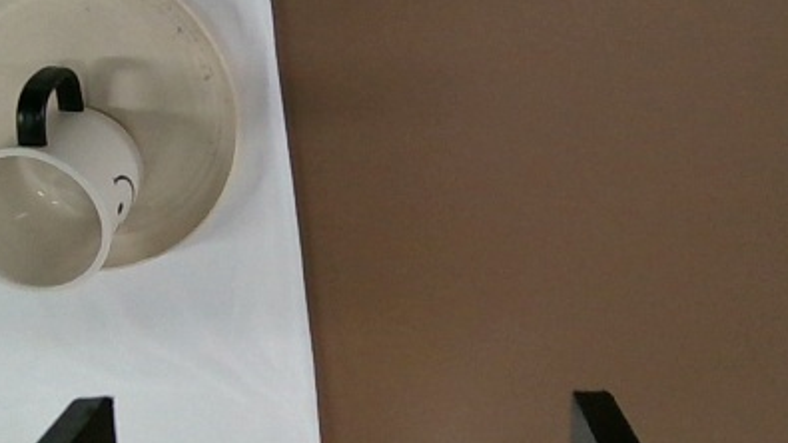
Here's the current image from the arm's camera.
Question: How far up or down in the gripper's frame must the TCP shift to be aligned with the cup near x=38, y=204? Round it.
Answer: 4 centimeters down

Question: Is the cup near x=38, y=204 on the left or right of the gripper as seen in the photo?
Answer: left

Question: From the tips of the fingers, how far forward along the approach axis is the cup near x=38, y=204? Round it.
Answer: roughly 37 centimeters

